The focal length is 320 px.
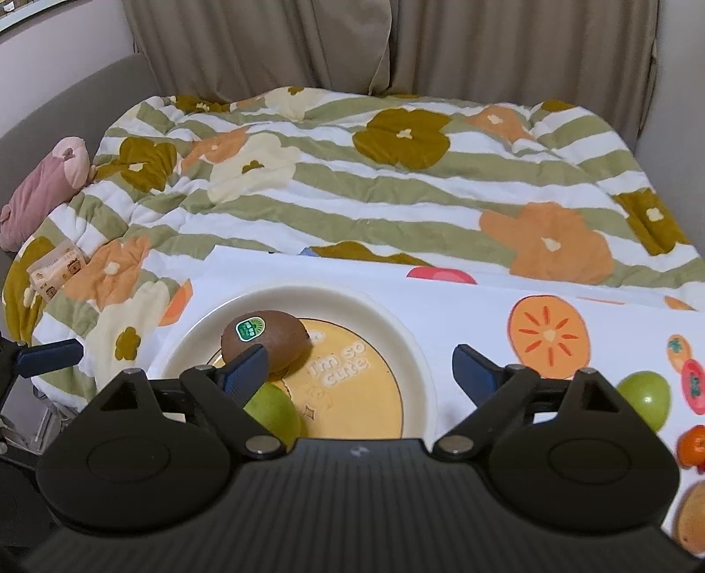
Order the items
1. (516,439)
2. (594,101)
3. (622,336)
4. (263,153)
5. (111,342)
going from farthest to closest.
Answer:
(594,101) → (263,153) → (111,342) → (622,336) → (516,439)

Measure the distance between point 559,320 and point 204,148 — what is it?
98.9cm

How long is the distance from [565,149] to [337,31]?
0.795 m

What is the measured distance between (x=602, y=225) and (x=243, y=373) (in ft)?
2.345

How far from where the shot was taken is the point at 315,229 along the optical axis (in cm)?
64.2

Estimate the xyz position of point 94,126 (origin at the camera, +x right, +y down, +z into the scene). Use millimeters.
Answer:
(-949, -523, 815)

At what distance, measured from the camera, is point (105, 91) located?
0.837m

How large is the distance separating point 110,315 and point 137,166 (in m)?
0.520

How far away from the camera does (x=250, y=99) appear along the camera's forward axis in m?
1.169

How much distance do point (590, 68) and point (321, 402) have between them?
137.1 centimetres

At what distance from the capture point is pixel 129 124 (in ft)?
2.843

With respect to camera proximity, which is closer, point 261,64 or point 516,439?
point 516,439

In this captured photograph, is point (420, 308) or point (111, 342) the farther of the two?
point (111, 342)

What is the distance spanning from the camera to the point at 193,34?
97.8cm

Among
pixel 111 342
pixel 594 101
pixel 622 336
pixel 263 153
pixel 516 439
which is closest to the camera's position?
pixel 516 439

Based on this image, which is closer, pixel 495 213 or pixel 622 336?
pixel 622 336

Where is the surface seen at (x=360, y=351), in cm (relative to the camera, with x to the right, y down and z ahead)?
(0.2, 6.0, 24.1)

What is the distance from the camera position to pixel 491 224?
0.583 metres

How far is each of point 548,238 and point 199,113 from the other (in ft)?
4.116

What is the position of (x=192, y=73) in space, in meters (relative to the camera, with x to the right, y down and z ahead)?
(-0.730, -0.874, 1.128)

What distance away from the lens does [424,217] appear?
61.6cm

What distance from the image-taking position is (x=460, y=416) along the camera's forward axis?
0.209 m

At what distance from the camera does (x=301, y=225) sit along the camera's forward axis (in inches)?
25.52
